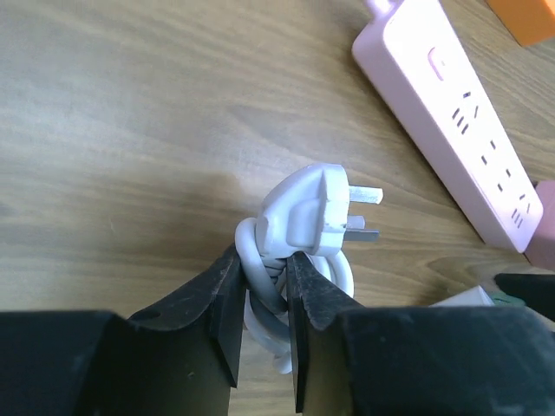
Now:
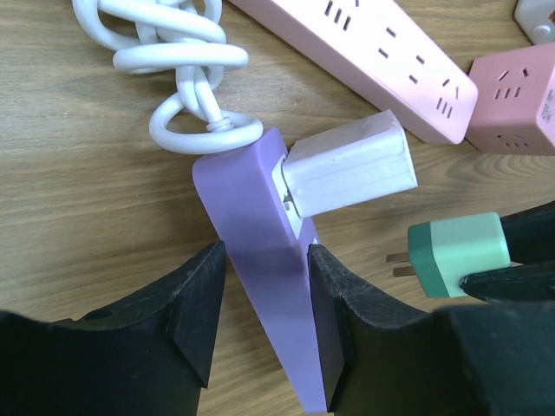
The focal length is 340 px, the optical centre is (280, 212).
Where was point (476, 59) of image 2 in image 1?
[540, 181]
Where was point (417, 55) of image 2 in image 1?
[507, 169]
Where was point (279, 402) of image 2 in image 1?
out of view
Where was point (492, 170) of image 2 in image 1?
hidden
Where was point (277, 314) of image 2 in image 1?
hidden
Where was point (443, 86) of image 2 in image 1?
[520, 199]
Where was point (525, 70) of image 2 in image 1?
out of view
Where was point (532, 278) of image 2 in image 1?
out of view
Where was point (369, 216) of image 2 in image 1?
[429, 297]
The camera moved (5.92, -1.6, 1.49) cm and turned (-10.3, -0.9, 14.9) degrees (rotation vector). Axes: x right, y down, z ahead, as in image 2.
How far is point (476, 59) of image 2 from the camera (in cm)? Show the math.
Match in image 1: (540, 181)
Lens distortion: small
Without the rotation = (540, 181) rotated by (10.3, 0.9, -14.9) degrees = (536, 45)
Shift in x = 536 - 476 = 60 px
Pixels from centre = 536 - 280 = 256 px
Depth = (focal length * move right - pixels from centre * move ahead) / shift = (340 * 5.92 - 256 * 1.49) / 60 = (2012.8 - 381.44) / 60 = 1631.36 / 60 = 27.2 cm
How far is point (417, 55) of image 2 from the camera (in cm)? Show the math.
Match in image 1: (507, 169)
Lens distortion: small
Without the rotation = (507, 169) rotated by (10.3, 0.9, -14.9) degrees = (500, 42)
Shift in x = 500 - 417 = 83 px
Pixels from centre = 500 - 280 = 220 px
Depth = (focal length * move right - pixels from centre * move ahead) / shift = (340 * 5.92 - 220 * 1.49) / 83 = (2012.8 - 327.8) / 83 = 1685 / 83 = 20.3 cm
